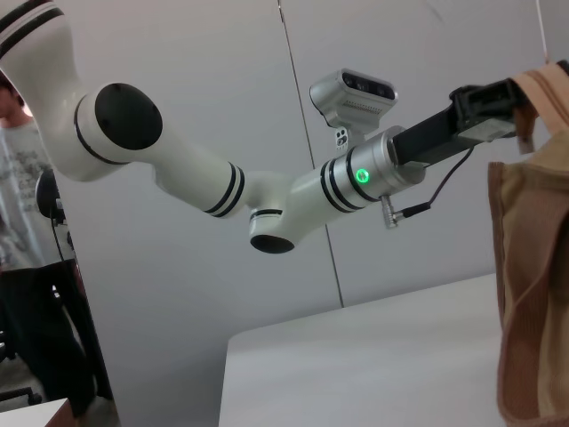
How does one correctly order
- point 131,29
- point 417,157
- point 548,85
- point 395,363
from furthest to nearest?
point 131,29
point 395,363
point 417,157
point 548,85

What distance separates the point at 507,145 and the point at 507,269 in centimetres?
57.9

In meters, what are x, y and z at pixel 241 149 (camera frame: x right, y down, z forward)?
(-0.077, -0.102, 0.845)

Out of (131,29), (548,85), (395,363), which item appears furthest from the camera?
(131,29)

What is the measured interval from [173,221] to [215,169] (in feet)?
1.114

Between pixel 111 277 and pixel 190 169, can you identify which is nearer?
pixel 190 169

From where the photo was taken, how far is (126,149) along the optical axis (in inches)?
18.36

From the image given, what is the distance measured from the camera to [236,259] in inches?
33.92

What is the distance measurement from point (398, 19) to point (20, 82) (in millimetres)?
594

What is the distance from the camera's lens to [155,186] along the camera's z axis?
2.753ft

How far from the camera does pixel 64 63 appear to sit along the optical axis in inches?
17.78

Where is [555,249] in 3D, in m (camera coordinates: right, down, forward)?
(0.164, 0.022, 0.337)

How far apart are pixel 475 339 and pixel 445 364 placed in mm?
68

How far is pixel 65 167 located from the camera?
0.477m

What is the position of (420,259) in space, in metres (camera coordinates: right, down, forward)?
(0.215, 0.074, 0.889)

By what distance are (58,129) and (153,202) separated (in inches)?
15.14

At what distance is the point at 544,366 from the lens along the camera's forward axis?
320 mm

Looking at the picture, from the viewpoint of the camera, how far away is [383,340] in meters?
0.685

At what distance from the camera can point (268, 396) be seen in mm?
594

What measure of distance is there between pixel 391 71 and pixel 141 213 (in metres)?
0.451

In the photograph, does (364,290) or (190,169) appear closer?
(190,169)

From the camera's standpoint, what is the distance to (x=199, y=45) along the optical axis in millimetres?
825
